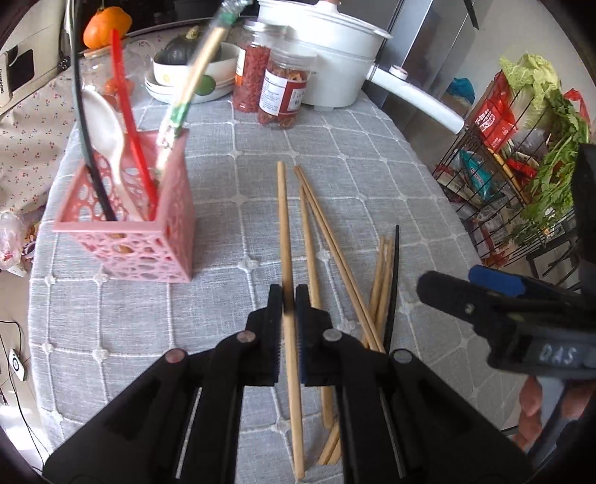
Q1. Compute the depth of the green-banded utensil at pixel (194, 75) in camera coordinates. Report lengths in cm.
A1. About 9.9 cm

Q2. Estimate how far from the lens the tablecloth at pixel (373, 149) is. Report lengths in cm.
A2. About 32.5 cm

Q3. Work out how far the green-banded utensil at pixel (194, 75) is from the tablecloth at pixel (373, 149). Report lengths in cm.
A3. About 29.7 cm

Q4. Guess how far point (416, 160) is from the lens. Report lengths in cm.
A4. About 34.1 cm

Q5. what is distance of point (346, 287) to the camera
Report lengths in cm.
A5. About 20.2 cm

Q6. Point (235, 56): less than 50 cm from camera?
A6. Yep

